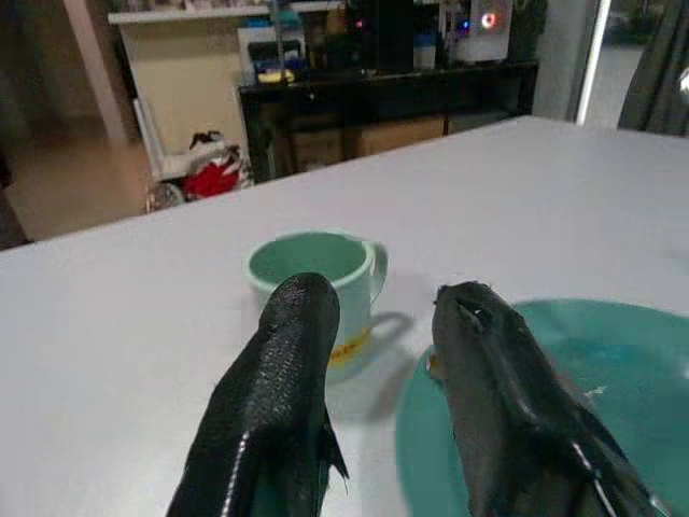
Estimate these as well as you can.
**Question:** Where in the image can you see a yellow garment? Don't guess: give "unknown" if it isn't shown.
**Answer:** unknown

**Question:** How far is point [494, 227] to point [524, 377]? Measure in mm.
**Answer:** 428

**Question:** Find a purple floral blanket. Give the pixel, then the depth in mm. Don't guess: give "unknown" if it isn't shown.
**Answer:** unknown

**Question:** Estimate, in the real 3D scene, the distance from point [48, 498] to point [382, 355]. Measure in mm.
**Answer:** 201

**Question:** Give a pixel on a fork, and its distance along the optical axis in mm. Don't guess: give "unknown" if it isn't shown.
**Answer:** unknown

